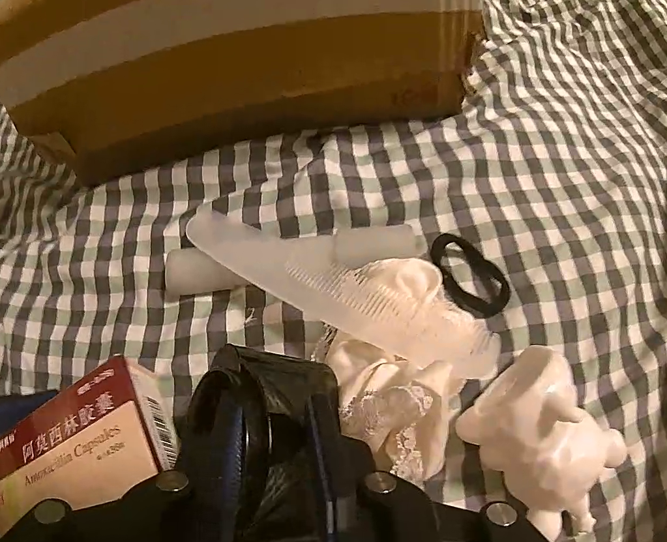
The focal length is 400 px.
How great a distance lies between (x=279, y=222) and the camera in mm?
200

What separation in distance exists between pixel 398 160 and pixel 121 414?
185mm

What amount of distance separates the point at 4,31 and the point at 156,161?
0.424 ft

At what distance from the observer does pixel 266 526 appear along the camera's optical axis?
102 millimetres

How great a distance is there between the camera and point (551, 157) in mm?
215

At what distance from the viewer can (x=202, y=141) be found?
8.77 inches

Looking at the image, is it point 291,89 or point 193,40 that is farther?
point 291,89

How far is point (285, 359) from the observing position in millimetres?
135

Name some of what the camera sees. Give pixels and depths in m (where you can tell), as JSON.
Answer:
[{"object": "white figurine", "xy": [543, 437], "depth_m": 0.114}, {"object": "open cardboard box", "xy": [237, 46], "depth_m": 0.169}, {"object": "translucent comb", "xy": [328, 281], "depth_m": 0.178}, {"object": "lace cloth", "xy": [393, 385]}, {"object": "black hair tie", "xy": [471, 274]}, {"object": "white tube", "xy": [197, 274], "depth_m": 0.192}]

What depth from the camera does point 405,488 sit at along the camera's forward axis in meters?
0.08

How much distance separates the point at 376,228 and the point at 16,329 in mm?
216

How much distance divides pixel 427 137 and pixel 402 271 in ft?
0.32

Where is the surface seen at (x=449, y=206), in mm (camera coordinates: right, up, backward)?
(61, 34, -204)

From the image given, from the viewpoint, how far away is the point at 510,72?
0.806ft

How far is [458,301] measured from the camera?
177 millimetres

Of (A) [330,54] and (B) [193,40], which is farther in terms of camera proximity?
(A) [330,54]

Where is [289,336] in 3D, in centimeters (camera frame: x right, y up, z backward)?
(-1.9, -2.9, -17.9)

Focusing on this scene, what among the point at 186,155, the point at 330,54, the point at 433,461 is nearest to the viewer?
the point at 433,461
